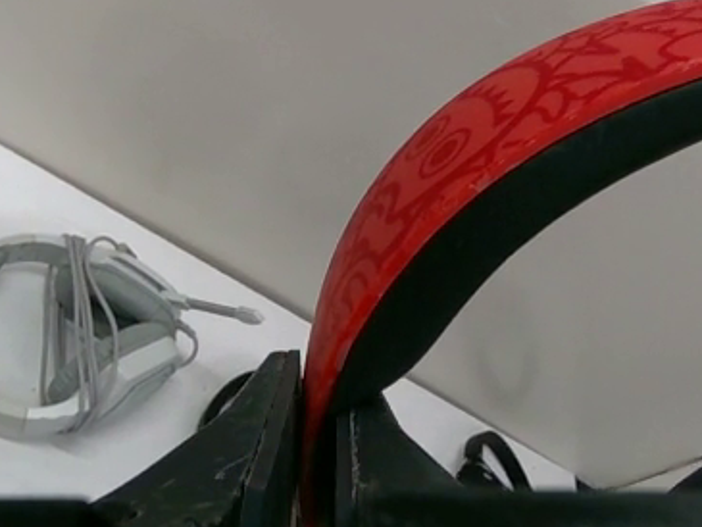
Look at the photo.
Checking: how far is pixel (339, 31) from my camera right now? approximately 60.6cm
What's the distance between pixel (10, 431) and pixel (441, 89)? approximately 45.9cm
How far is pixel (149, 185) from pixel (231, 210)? approximately 8.7cm
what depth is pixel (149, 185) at approximately 76.9cm
